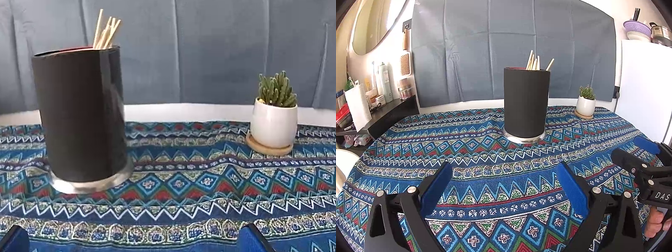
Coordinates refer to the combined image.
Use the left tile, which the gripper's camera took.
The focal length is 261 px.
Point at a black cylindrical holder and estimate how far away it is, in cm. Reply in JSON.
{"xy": [82, 114], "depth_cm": 28.2}
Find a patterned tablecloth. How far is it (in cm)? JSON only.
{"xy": [215, 211], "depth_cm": 25.3}
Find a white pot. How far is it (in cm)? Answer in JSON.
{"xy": [274, 122], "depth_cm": 34.0}
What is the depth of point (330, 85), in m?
0.480
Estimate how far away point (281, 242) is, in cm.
20.4
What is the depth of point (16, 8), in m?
0.537
